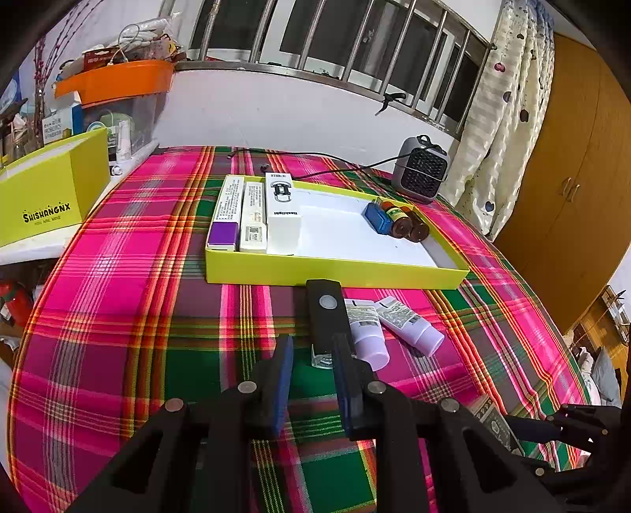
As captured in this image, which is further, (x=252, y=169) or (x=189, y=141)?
(x=189, y=141)

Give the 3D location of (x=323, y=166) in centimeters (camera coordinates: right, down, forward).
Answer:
(2.3, -23.8, 48.5)

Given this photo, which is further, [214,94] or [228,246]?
[214,94]

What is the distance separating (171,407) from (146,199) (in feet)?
0.96

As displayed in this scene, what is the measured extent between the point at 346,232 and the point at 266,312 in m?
0.15

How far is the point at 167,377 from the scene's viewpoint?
0.404 ft

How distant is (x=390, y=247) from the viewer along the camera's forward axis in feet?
0.95

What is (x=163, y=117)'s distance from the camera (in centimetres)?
46.3

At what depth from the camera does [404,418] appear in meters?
0.06

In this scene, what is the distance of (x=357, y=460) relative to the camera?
0.373 ft

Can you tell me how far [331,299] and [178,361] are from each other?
11.6 centimetres

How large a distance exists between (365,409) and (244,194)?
0.23m

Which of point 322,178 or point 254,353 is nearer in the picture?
point 254,353

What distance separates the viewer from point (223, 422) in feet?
0.20

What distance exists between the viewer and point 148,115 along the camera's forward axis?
1.270 feet

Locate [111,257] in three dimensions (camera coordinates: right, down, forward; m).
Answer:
(-0.192, -0.018, 0.172)

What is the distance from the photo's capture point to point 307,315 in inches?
7.38

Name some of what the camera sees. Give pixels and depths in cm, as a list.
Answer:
- black flashlight (327,312): 16.6 cm
- shallow lime-yellow cardboard tray (335,272): 20.2 cm
